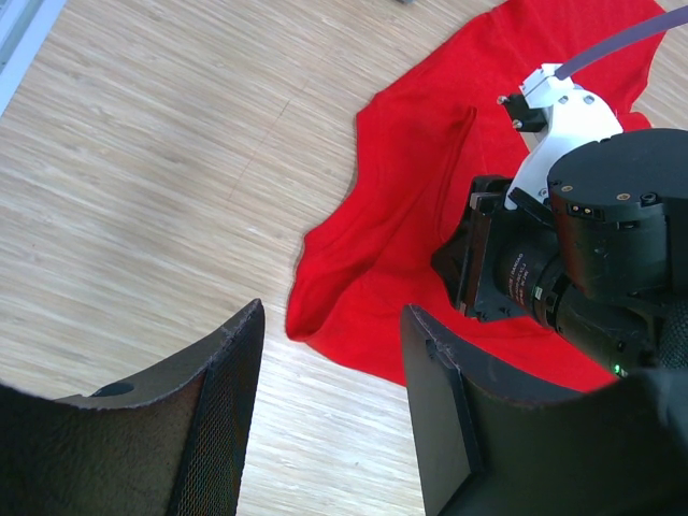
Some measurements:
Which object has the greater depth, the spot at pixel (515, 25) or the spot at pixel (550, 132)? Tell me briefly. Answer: The spot at pixel (515, 25) lies farther out.
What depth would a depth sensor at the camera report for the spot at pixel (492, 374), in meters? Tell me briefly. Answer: Close to 0.083 m.
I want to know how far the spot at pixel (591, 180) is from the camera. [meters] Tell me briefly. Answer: 0.166 m or so.
